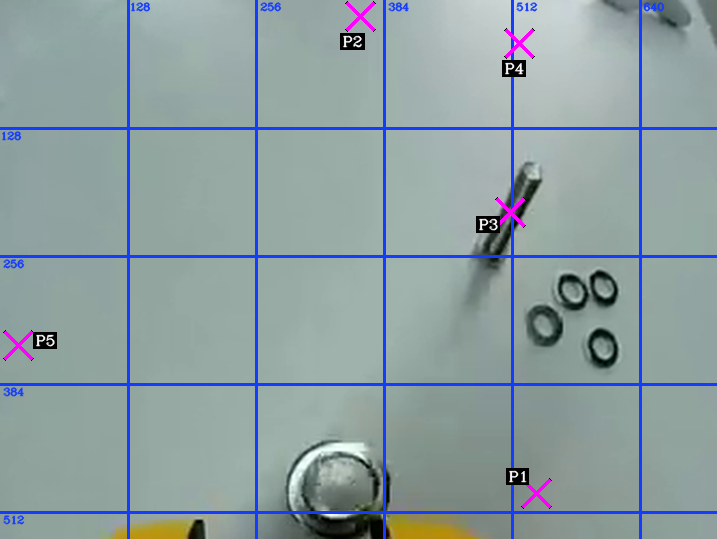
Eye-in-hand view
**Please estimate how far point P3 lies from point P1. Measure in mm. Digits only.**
113

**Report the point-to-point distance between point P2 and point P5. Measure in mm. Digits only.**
318

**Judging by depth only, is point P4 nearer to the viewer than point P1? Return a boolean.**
False

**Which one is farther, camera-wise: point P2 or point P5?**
point P2

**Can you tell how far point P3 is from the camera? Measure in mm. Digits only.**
174

